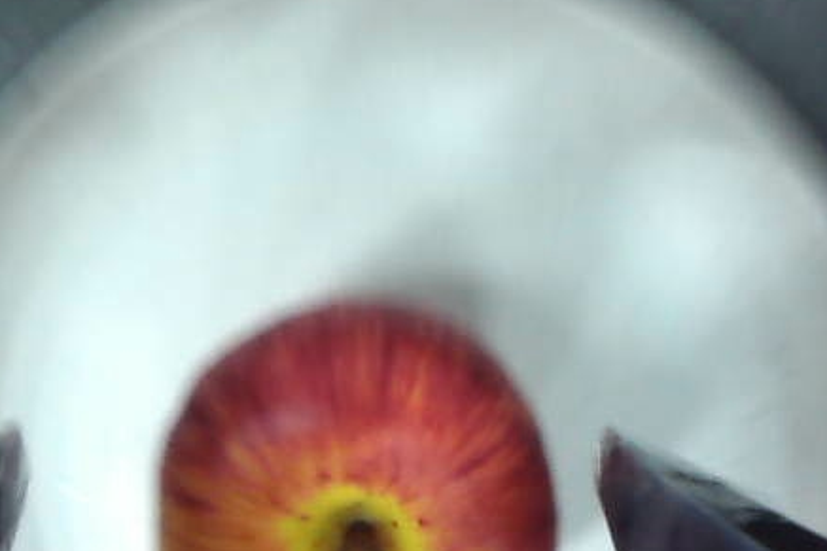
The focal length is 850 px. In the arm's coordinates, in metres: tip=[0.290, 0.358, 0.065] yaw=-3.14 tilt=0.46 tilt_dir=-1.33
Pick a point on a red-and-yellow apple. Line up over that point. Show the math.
Red-and-yellow apple: at (356, 497)
Going straight down, the gripper lands at: (315, 451)
Offset right in the picture ~ 0.007 m
Offset up in the picture ~ -0.005 m
Picture right, in the arm's axes = (cos(yaw), sin(yaw)) = (cos(-3.14), sin(-3.14)) = (-1.000, -0.002)
Picture up, in the arm's axes = (-sin(yaw), cos(yaw)) = (0.002, -1.000)
Move = offset right * picture right + offset up * picture up = 0.007 * (-1.000, -0.002) + (-0.005) * (0.002, -1.000) = (-0.007, 0.005) m
New position = tip + move = (0.290, 0.358) + (-0.007, 0.005) = (0.283, 0.363) m
Distance to move = sqrt((-0.007)**2 + 0.005**2) = 0.009 m
Lined up before the move (within 0.02 m)? 0.009 < 0.02, so yes
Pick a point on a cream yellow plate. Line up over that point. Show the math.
Cream yellow plate: at (72, 213)
Going straight down, the gripper lands at: (315, 451)
Offset right in the picture ~ -0.062 m
Offset up in the picture ~ 0.046 m
Picture right, in the arm's axes = (cos(yaw), sin(yaw)) = (cos(-3.14), sin(-3.14)) = (-1.000, -0.002)
Picture up, in the arm's axes = (-sin(yaw), cos(yaw)) = (0.002, -1.000)
Move = offset right * picture right + offset up * picture up = -0.062 * (-1.000, -0.002) + 0.046 * (0.002, -1.000) = (0.062, -0.046) m
New position = tip + move = (0.290, 0.358) + (0.062, -0.046) = (0.352, 0.312) m
Distance to move = sqrt(0.062**2 + (-0.046)**2) = 0.077 m
Lined up before the move (within 0.02 m)? 0.077 >= 0.02, so no
